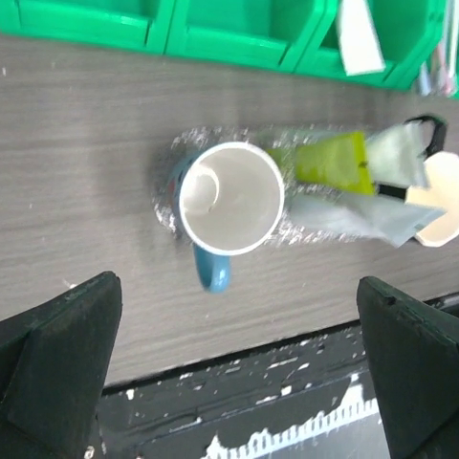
To center on the blue mug seen at column 226, row 182, the arm must translate left.
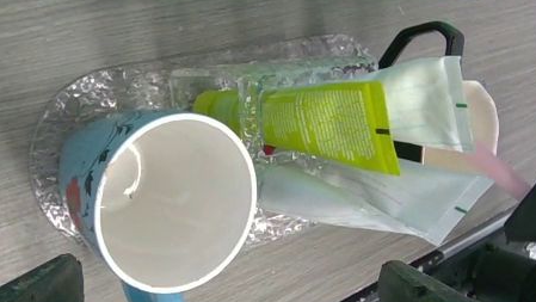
To center on the blue mug seen at column 158, row 185, the arm must translate left.
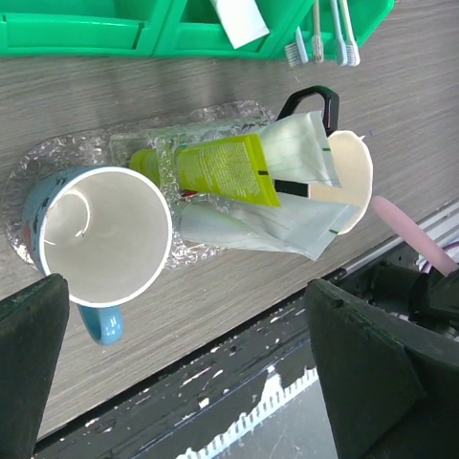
To center on the green bin seen at column 112, row 28, the arm must translate left.
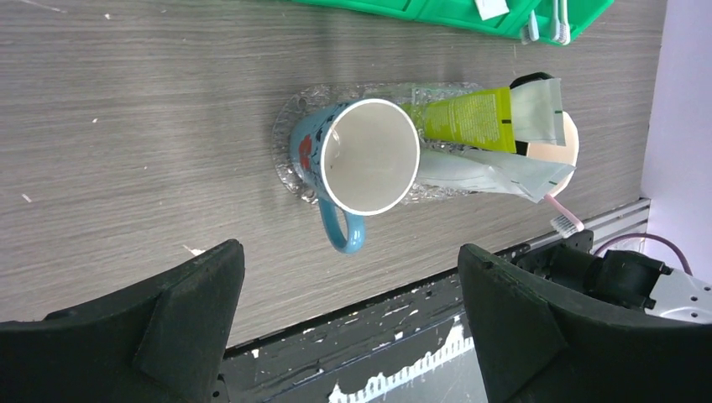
To center on the white toothbrush seen at column 567, row 224, the arm must translate right.
